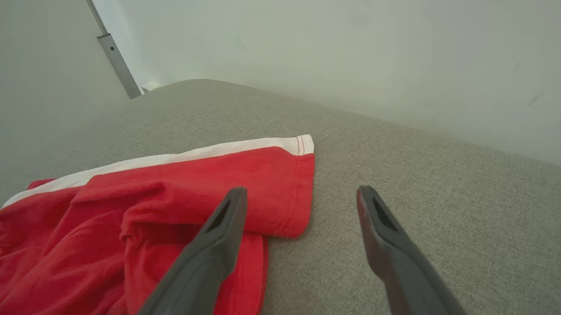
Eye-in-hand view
| camera distance difference point column 544, row 159 vs point column 534, row 163 | 10 cm |
| point column 349, row 46 to point column 535, row 216 depth separation | 27 cm |
| point column 357, row 260 depth value | 17 cm |
| larger camera distance point column 277, row 116 or point column 294, row 150 | point column 277, row 116 |
| distance from point column 349, row 46 to point column 535, row 216 | 35 cm |
| point column 544, row 159 / point column 277, row 116 distance | 35 cm |
